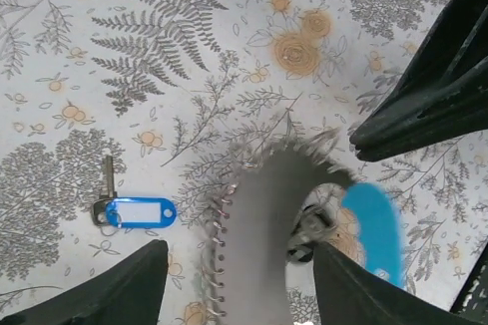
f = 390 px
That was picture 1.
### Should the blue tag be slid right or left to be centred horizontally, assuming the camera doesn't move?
right

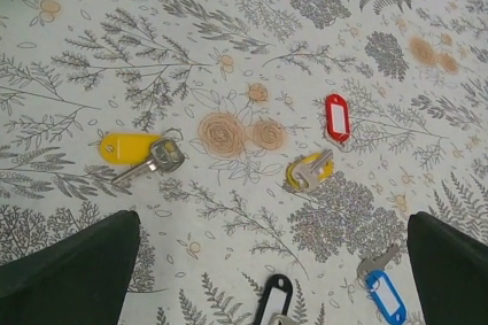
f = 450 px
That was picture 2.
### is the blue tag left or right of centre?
right

